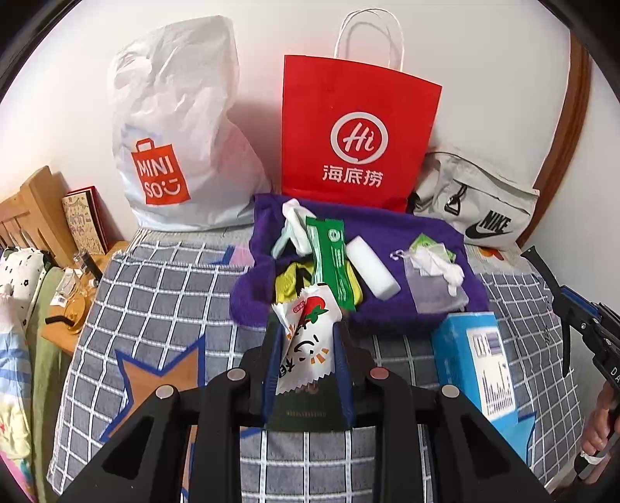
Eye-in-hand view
the surface at 455,205 camera range = 0.37 metres.
the surface at 498,284 distance from lens = 0.36 metres.
the surface at 332,448 / the surface at 149,345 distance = 0.24 metres.
farther object (the surface at 217,258 | the surface at 225,117) = The surface at 217,258.
